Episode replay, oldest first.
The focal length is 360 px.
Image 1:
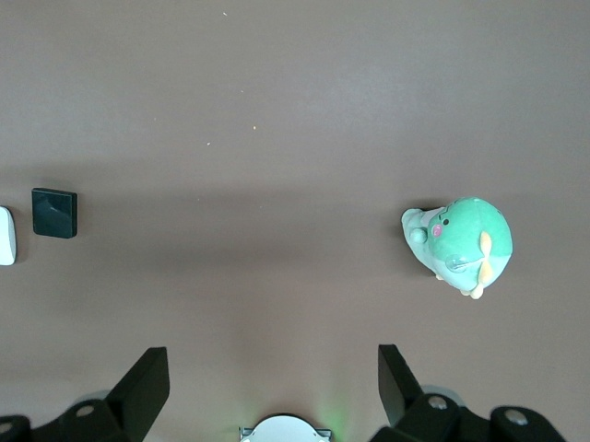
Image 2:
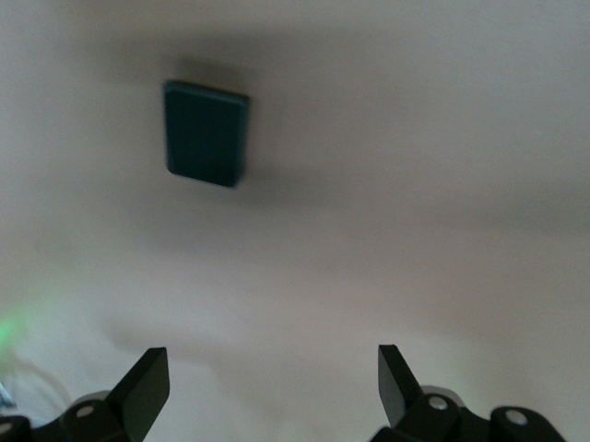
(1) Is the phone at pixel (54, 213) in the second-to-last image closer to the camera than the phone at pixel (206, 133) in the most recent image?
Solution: No
